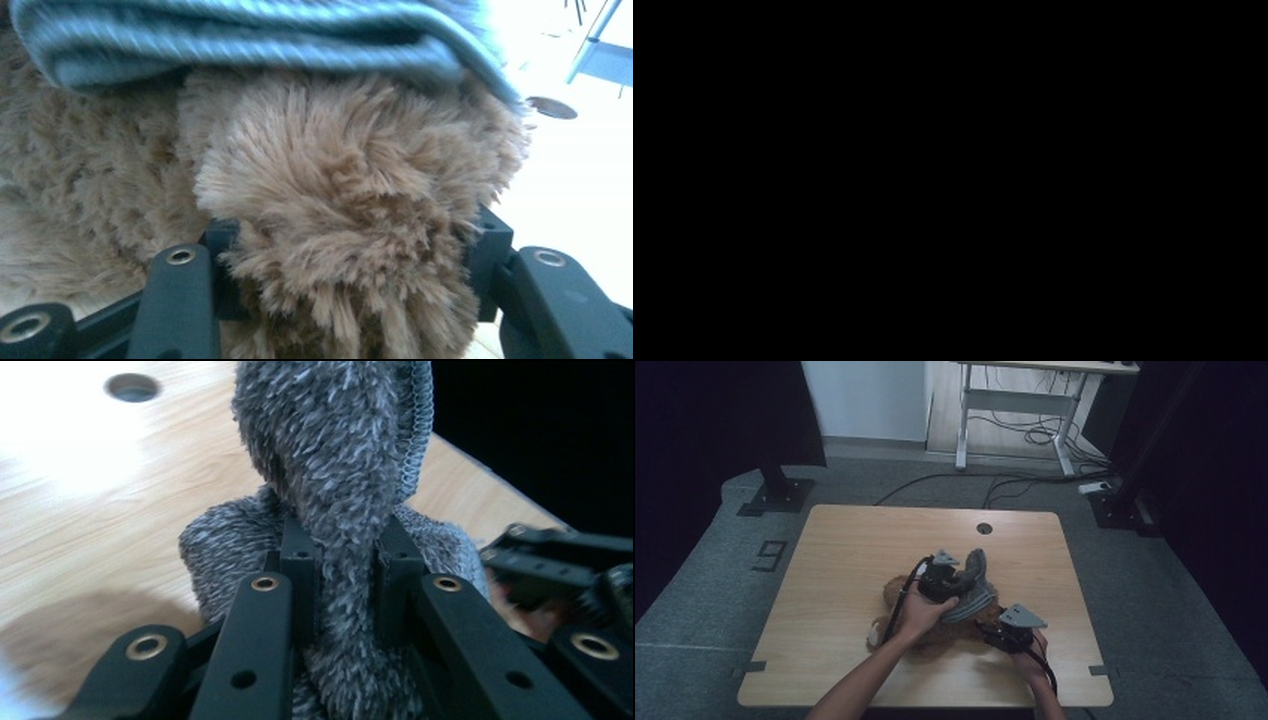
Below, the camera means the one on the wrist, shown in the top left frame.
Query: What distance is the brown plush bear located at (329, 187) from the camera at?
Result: 7.1 centimetres.
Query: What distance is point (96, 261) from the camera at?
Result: 14.1 centimetres.
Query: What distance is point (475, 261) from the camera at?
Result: 7.4 centimetres.
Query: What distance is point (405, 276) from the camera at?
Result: 6.8 centimetres.
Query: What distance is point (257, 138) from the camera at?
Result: 7.5 centimetres.
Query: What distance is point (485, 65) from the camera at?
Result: 7.4 centimetres.
